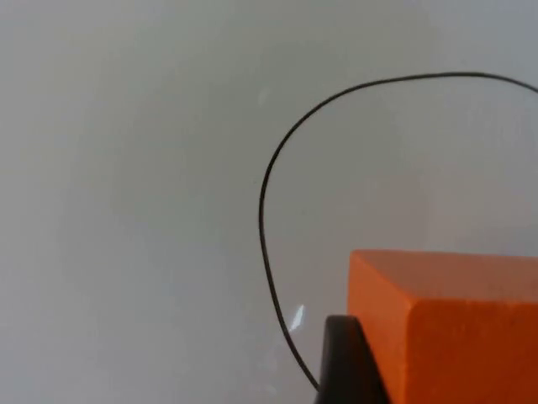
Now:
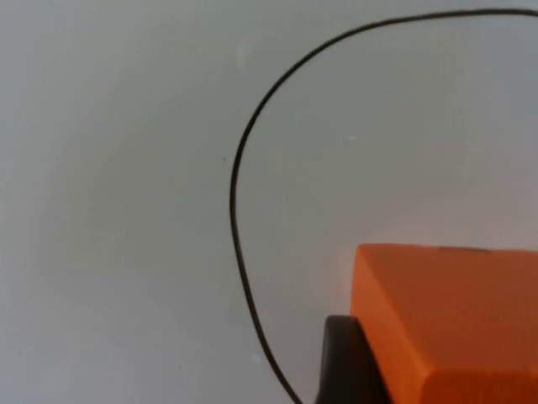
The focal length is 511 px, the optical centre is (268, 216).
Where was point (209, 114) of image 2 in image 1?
[246, 159]
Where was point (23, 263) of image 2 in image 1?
[110, 264]
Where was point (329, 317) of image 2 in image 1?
on the gripper
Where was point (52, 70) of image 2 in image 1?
[141, 129]
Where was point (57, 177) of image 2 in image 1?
[139, 202]
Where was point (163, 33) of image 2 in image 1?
[217, 106]
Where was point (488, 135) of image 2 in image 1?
[439, 175]
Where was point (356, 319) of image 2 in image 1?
on the gripper
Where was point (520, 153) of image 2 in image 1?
[462, 188]
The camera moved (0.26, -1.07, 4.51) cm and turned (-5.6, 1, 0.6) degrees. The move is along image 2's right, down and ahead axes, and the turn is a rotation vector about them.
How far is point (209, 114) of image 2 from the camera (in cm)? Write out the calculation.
Match in image 1: (246, 159)
Lens distortion: small
With the camera's turn undone = (246, 159) rotated by (5.6, -1, -0.6) degrees = (236, 108)
Shift in x = 236 - 209 = 27 px
Pixels from centre = 236 - 268 = -32 px
Depth = (focal length × move right - pixels from centre × move ahead) / shift = (511 × 0.26 - (-32) × 4.51) / 27 = (132.86 - (-144.32)) / 27 = 277.18 / 27 = 10.3 cm
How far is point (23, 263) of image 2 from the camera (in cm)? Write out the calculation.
Match in image 1: (110, 264)
Lens distortion: small
With the camera's turn undone = (110, 264) rotated by (5.6, -1, -0.6) degrees = (101, 216)
Shift in x = 101 - 23 = 78 px
Pixels from centre = 101 - 268 = -167 px
Depth = (focal length × move right - pixels from centre × move ahead) / shift = (511 × 0.26 - (-167) × 4.51) / 78 = (132.86 - (-753.17)) / 78 = 886.03 / 78 = 11.4 cm
